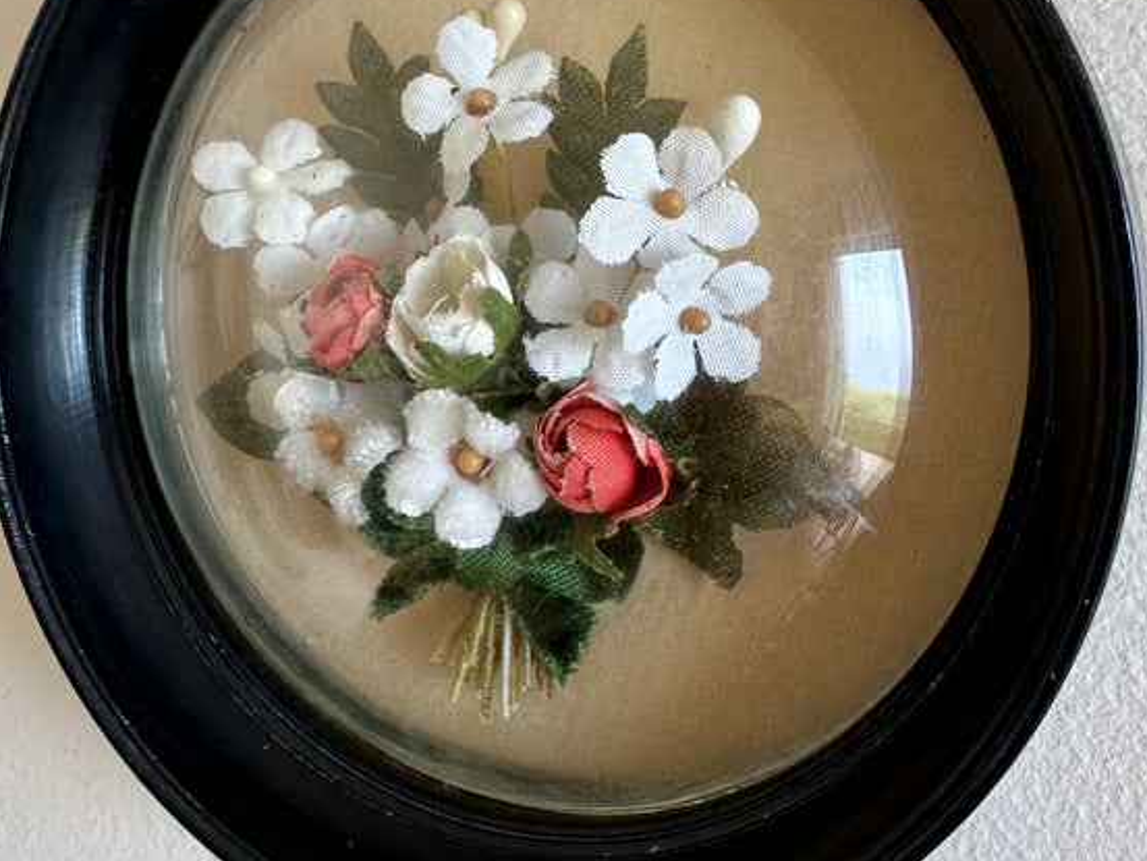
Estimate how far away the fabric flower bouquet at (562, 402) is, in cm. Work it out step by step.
Opposite edges: (365, 26), (674, 556)
Physical size ≈ 5.8 cm
Apparent size = √((674 - 365)² + (556 - 26)²) = 613 px
Focal length ≈ 1560 px
Depth = focal length × physical size / apparent size = 1560 × 5.8 / 613 = 14.8 cm
